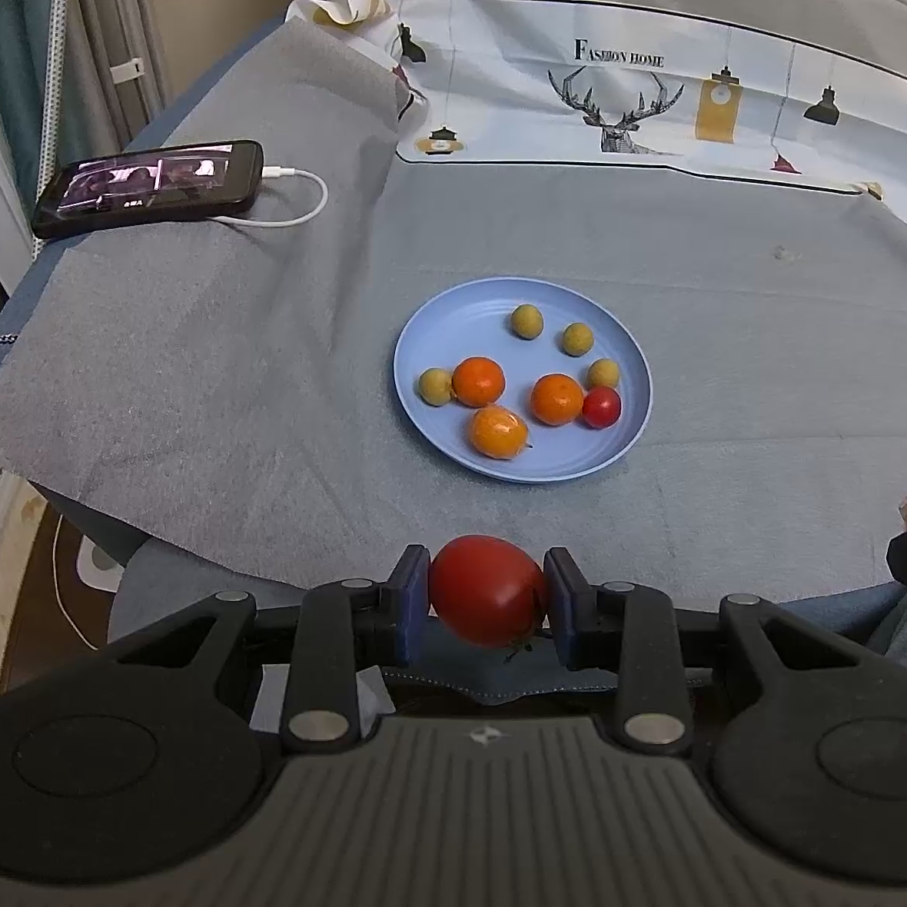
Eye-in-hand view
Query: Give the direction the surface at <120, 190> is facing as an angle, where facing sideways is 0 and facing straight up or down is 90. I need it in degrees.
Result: 81
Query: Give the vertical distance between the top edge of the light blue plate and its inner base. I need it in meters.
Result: 0.020
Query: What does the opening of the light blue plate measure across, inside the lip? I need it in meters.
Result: 0.186
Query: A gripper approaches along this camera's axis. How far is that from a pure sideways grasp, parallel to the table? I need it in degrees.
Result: 60
